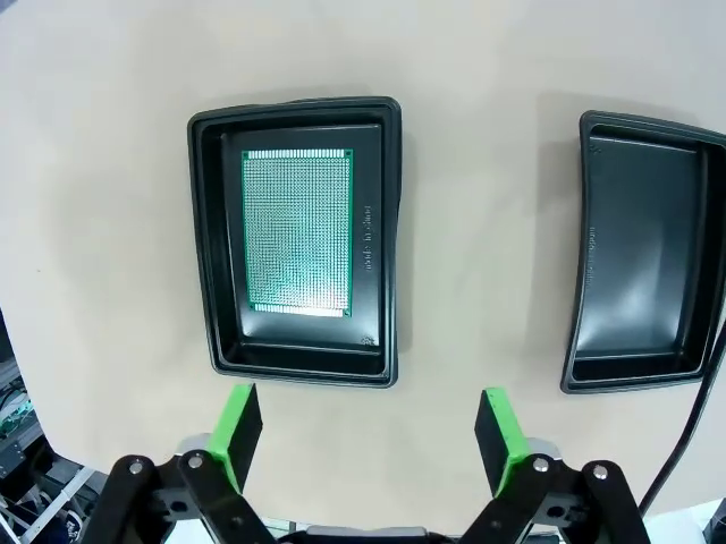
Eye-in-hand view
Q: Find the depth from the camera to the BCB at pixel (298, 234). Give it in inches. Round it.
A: 11
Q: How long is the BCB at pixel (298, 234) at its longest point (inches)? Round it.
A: 5
